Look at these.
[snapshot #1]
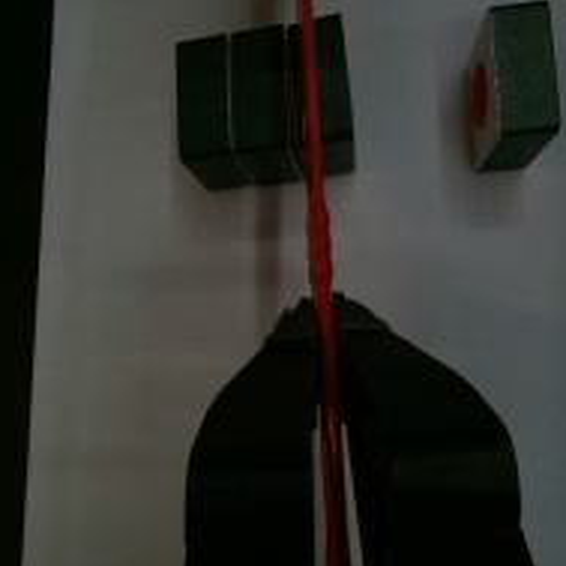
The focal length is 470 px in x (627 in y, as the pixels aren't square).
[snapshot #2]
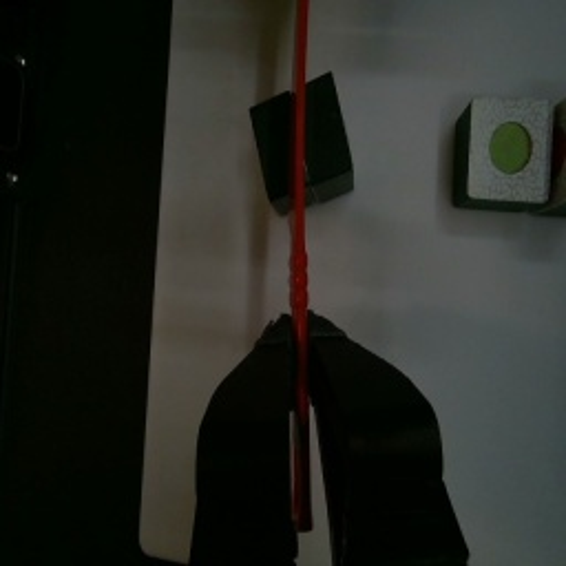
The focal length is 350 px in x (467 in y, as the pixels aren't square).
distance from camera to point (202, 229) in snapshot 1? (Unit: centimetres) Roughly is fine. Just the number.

21

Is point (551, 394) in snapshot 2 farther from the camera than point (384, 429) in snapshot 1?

Yes

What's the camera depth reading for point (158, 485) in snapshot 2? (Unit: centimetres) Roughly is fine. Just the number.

20

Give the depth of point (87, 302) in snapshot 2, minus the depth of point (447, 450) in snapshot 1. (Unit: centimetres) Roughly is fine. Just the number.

14

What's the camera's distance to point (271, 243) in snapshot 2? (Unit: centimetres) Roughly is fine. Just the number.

19

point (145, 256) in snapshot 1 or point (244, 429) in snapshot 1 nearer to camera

point (244, 429) in snapshot 1

